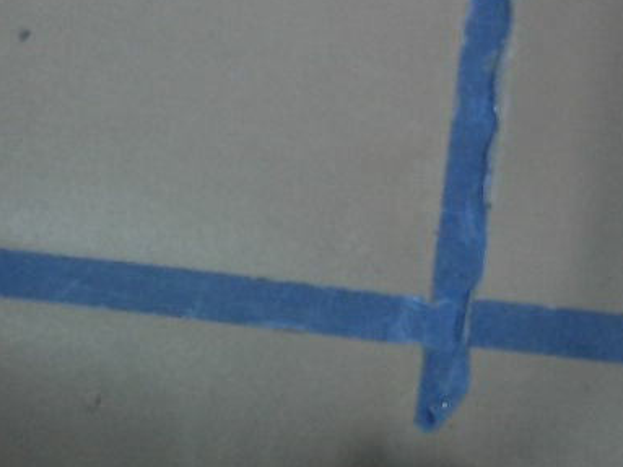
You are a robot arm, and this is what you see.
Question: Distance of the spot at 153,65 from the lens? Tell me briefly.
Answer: The depth of the spot at 153,65 is 15.4 centimetres.

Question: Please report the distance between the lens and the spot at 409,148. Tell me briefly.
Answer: The depth of the spot at 409,148 is 15.5 centimetres.

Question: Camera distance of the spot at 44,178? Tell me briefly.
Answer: The spot at 44,178 lies at roughly 15.4 centimetres from the camera.

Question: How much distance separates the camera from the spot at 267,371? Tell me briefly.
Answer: In camera coordinates, the spot at 267,371 has a depth of 15.5 centimetres.

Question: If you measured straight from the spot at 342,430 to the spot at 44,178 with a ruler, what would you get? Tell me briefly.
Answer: The distance from the spot at 342,430 to the spot at 44,178 is 8.0 centimetres.

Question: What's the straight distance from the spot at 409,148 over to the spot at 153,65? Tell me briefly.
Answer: Going straight from the spot at 409,148 to the spot at 153,65 covers 5.5 centimetres.

